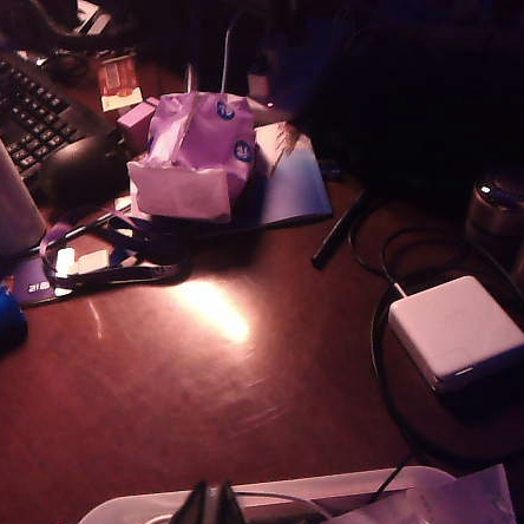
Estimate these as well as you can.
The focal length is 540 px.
Do we move right or left to line up with the crumpled pink-purple packet at [195, 154]? Answer: Left.
Camera-to-crumpled pink-purple packet at [195, 154] range? A rough figure will do. Answer: About 51 centimetres.
